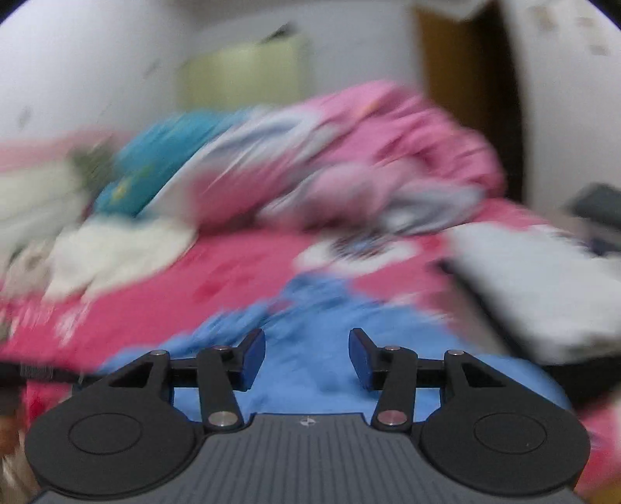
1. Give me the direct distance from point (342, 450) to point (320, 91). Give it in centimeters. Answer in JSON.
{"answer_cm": 273.0}
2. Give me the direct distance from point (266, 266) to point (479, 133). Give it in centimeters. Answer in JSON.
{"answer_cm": 248.4}
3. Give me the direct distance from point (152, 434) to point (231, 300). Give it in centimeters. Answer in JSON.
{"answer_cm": 42.4}
